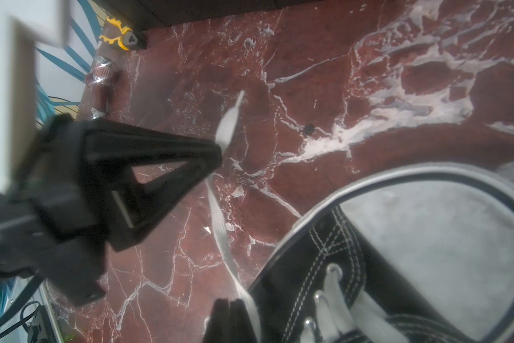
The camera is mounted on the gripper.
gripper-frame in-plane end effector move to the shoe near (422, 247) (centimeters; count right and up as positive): (+8.5, +2.4)
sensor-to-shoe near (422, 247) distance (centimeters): 9.4
